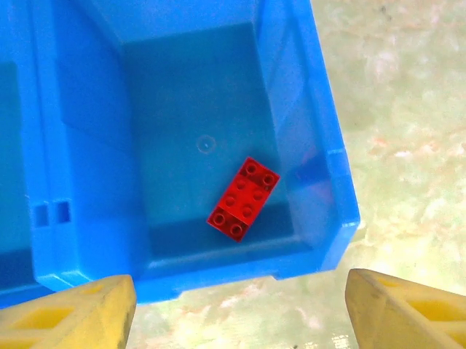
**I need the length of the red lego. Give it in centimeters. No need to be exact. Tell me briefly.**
The longest measurement of the red lego is around 6 centimetres.

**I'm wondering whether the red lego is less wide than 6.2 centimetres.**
Yes.

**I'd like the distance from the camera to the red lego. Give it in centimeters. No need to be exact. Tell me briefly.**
The estimated depth of the red lego from the camera is 23 centimetres.

